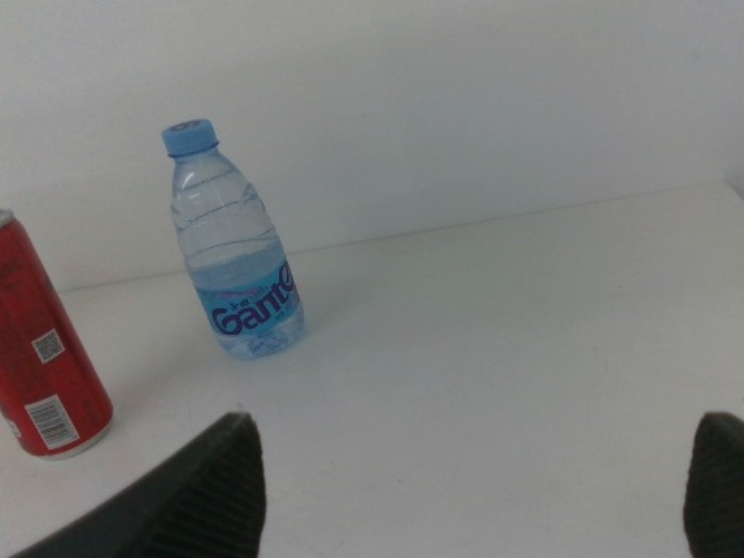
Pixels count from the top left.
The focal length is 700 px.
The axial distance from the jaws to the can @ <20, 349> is 266 millimeters.
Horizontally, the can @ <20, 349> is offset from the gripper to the left.
